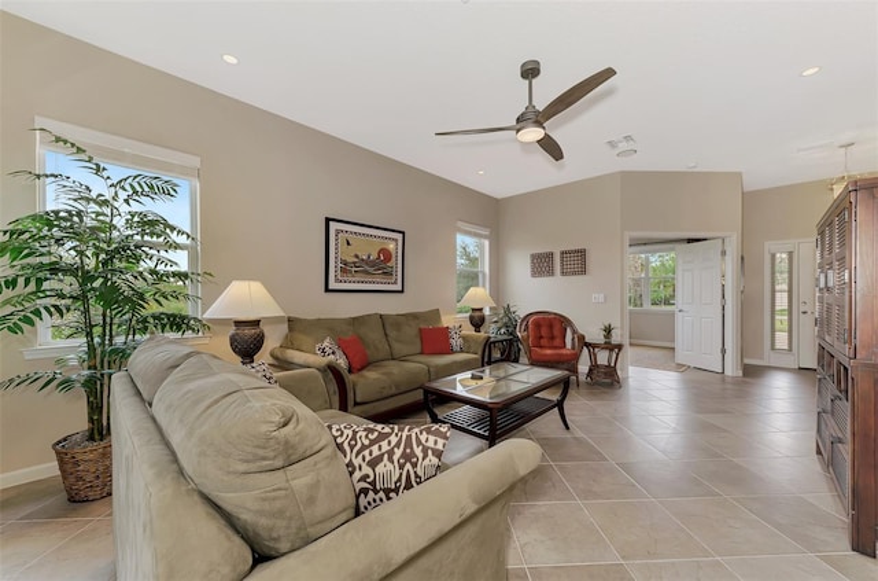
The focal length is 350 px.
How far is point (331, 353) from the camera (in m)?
2.99
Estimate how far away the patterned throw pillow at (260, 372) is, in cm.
206.8
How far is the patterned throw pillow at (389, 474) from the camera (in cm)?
98.6
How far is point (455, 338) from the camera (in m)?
4.09
